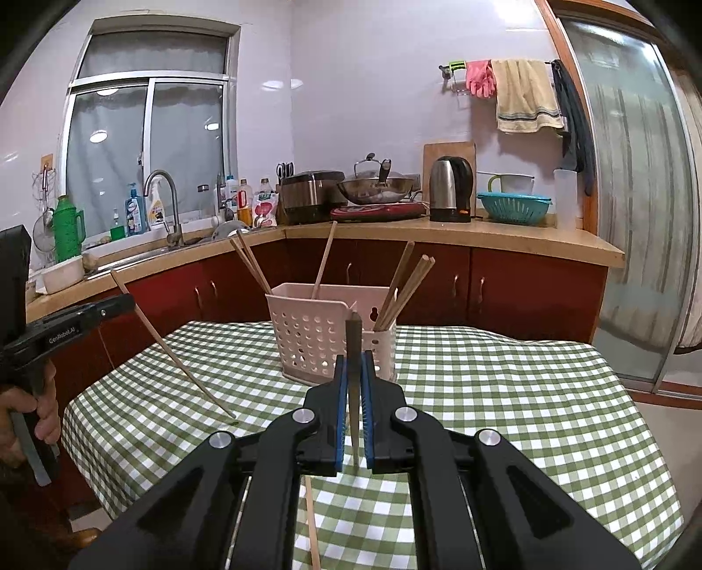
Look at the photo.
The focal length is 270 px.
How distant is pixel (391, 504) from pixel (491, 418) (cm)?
17.6 cm
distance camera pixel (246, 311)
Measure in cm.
96.2 cm
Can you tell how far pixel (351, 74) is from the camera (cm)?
118.6 cm
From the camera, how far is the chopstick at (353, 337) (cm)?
10.1 cm
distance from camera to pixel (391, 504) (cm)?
20.4 cm
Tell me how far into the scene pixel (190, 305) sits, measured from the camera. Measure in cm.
77.3 cm
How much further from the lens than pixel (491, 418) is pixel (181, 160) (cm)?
94.3 cm
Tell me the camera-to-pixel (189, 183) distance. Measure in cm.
131.5 cm
